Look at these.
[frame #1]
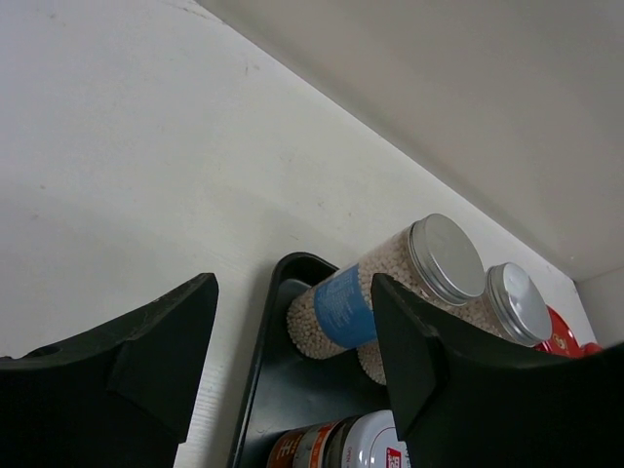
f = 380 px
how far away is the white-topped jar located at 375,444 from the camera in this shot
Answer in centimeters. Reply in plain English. I'd estimate 19.8cm.
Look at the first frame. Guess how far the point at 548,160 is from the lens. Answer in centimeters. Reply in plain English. About 62.0cm.
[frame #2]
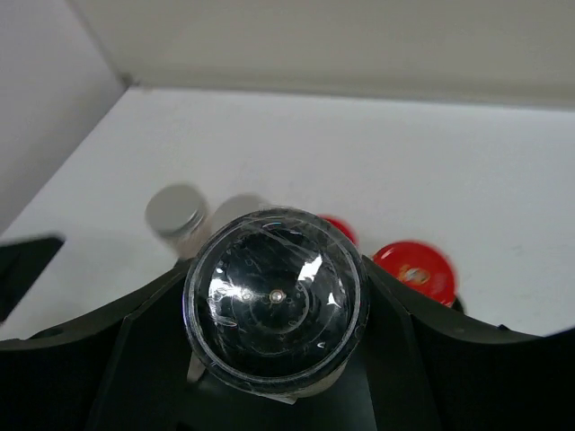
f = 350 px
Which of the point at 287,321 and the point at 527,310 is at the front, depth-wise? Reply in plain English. The point at 287,321 is closer.
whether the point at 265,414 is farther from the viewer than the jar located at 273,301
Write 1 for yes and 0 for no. 1
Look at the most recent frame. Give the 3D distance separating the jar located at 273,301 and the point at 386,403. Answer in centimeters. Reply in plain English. Estimated: 4.3cm.
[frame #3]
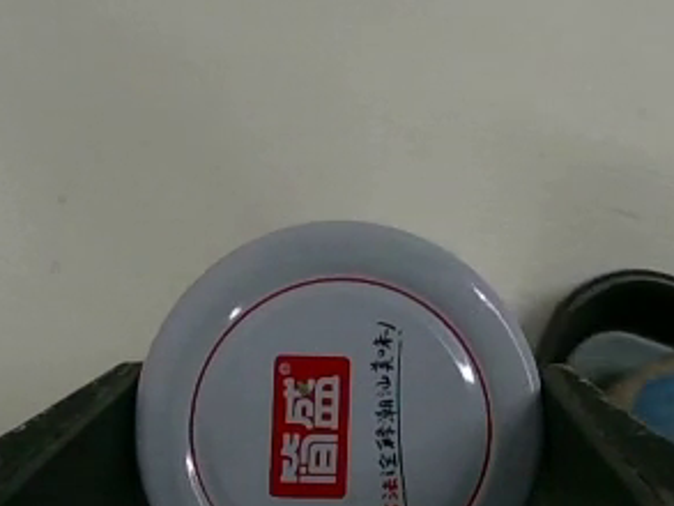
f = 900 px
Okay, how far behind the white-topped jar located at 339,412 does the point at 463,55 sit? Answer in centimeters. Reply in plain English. Depth difference is 21.8cm.
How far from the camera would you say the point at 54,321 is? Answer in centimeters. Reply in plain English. It's 30.4cm away.
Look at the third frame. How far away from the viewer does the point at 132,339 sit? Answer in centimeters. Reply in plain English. About 30.4cm from the camera.
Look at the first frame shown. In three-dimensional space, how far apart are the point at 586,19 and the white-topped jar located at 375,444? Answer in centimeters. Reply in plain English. Somewhere around 55.0cm.
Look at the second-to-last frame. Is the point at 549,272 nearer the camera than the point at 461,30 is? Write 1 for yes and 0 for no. 1
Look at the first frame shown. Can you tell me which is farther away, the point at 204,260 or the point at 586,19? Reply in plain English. The point at 586,19 is more distant.
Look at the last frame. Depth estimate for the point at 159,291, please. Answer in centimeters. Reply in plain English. Approximately 31.0cm.
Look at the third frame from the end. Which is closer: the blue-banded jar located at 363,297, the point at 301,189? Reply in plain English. I'd say the blue-banded jar located at 363,297.
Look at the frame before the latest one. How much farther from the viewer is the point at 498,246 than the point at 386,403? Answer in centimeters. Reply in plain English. The gap is 31.4cm.
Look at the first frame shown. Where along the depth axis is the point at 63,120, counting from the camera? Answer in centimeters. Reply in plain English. About 28.7cm.
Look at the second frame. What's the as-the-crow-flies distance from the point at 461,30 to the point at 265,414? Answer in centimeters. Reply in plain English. 53.9cm
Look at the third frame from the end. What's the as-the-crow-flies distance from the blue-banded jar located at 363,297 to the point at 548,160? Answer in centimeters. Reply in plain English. Roughly 54.4cm in a straight line.
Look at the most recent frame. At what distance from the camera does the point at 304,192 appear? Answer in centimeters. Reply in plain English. The point at 304,192 sits about 32.6cm away.
